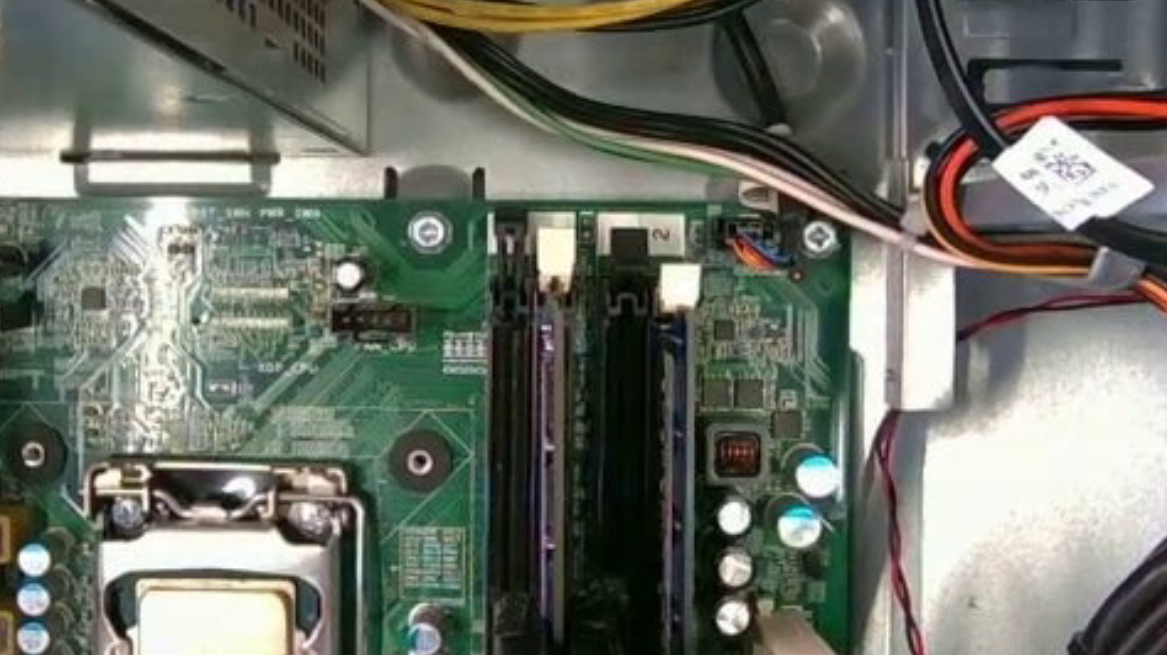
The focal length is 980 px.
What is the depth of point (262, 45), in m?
0.120
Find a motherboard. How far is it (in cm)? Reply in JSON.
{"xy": [94, 483], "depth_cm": 18.4}
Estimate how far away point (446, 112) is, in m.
0.194
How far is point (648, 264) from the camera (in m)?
0.173
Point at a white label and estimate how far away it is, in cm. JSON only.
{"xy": [1052, 163], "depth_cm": 11.2}
